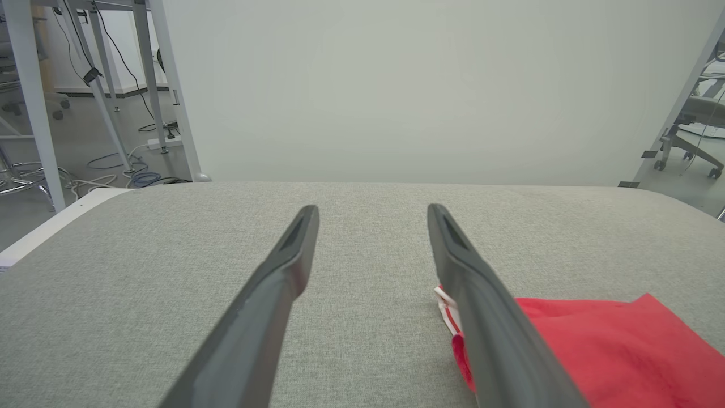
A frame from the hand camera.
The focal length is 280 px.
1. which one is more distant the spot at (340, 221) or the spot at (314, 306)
spot at (340, 221)
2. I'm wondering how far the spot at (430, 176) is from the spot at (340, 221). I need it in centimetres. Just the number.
43.2
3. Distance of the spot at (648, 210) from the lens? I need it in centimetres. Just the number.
45.5
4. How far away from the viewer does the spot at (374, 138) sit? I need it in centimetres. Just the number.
67.6
